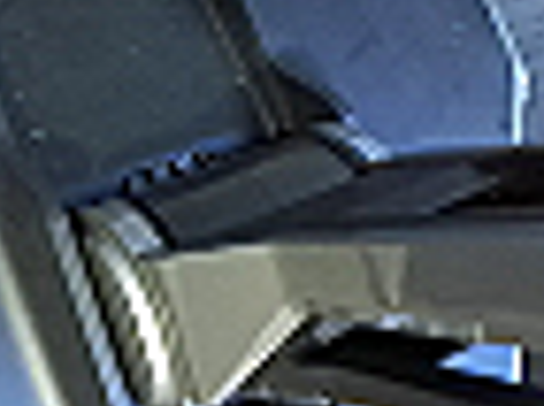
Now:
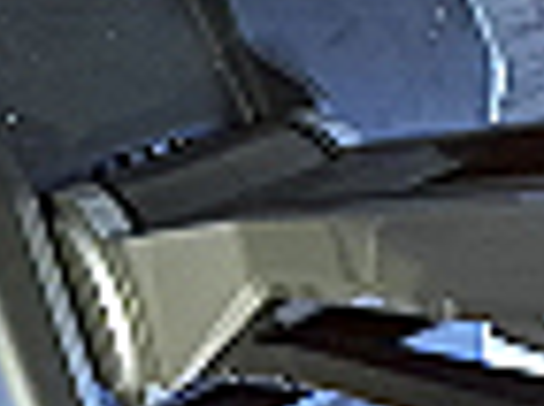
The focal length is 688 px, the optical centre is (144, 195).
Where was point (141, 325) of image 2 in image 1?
[173, 339]
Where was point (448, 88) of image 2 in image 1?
[471, 100]
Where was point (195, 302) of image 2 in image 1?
[230, 321]
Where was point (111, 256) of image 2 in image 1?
[141, 271]
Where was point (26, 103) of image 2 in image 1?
[52, 120]
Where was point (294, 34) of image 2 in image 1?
[316, 47]
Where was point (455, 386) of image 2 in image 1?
out of view
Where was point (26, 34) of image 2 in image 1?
[51, 52]
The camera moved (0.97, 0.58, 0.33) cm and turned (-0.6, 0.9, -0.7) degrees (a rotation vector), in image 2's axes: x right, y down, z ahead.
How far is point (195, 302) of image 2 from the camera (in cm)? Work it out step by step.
In image 1: (230, 321)
Lens distortion: small
With the camera's turn undone = (230, 321) rotated by (0.6, -0.9, 0.7) degrees = (217, 314)
Parallax in x = 217 − 195 = 22 px
Pixels from centre = 217 − 144 = 73 px
Depth = (focal length × move right − pixels from centre × move ahead) / parallax = (688 × 0.97 − 73 × 0.33) / 22 = (667.36 − 24.09) / 22 = 643.27 / 22 = 29.2 cm
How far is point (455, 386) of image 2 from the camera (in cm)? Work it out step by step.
In image 1: out of view, so can't triangulate
Depth by eye ≈ 20.3 cm
